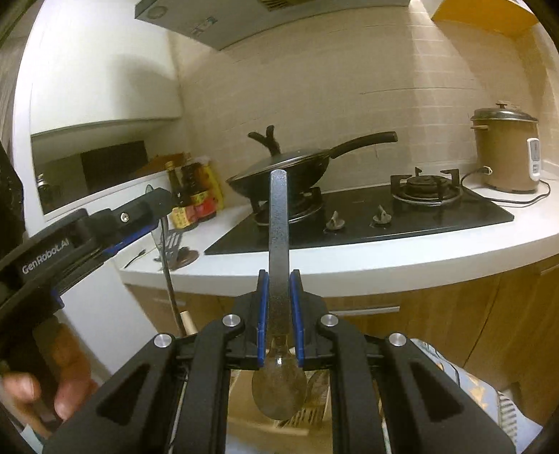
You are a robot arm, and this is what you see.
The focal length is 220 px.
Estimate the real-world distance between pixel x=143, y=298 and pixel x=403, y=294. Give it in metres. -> 0.697 m.
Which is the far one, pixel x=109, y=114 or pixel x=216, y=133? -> Pixel x=216, y=133.
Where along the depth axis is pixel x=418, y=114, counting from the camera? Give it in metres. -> 0.642 m.
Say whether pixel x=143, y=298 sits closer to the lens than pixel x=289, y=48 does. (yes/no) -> Yes.
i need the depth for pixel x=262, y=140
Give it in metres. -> 0.524 m.
